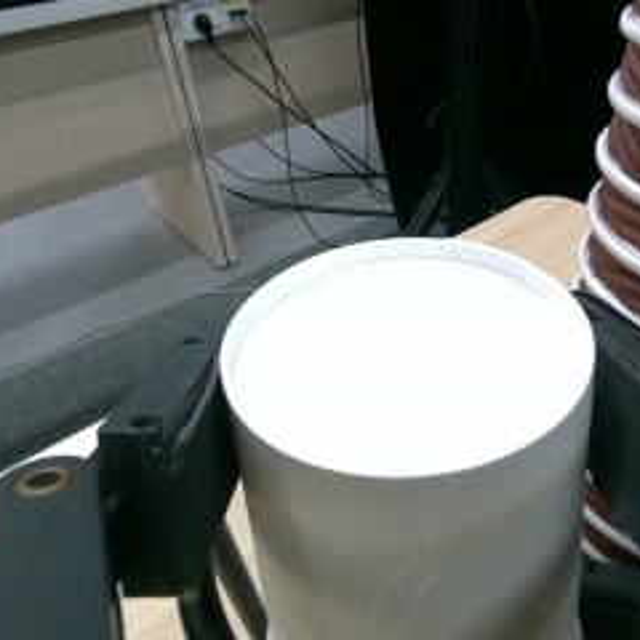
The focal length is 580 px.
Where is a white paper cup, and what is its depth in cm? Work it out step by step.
Position in the image: (406, 353)
Endpoints: (238, 438), (585, 438)
Size in the image = 585 − 238 = 347 px
Actual size ≈ 4.9 cm
Depth = focal length × actual size / size in the image = 580 × 4.9 / 347 = 8.2 cm
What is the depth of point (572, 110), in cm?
122.1
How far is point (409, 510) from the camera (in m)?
0.072
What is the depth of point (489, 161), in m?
1.311
